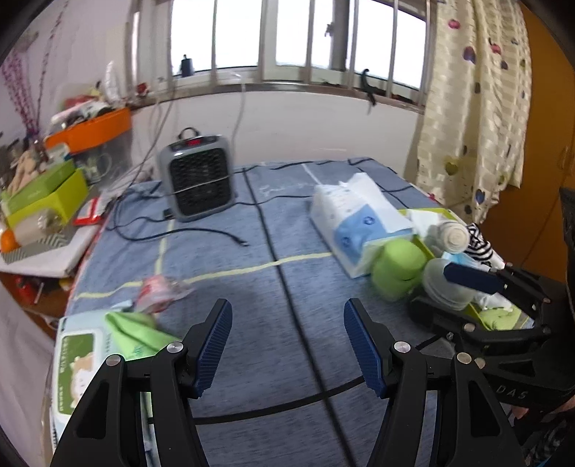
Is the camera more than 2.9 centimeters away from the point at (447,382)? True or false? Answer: true
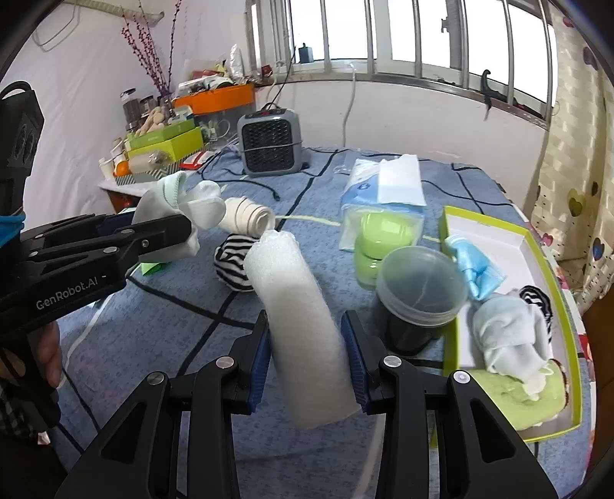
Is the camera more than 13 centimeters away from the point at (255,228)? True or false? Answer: true
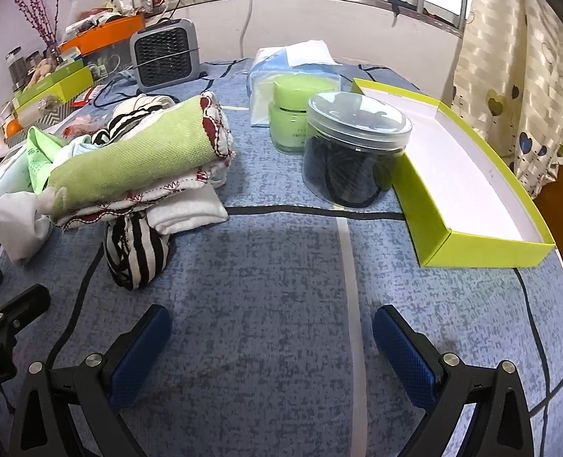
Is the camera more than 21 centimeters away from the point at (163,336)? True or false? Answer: false
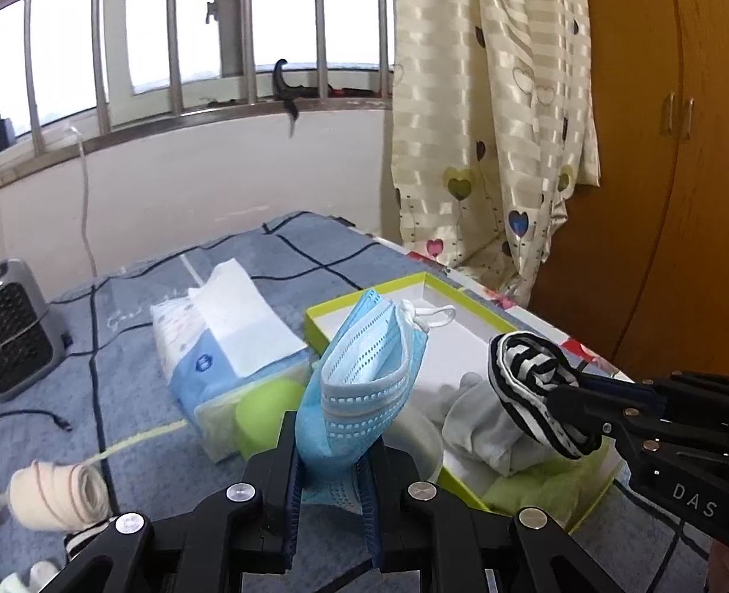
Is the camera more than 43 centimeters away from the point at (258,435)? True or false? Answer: false
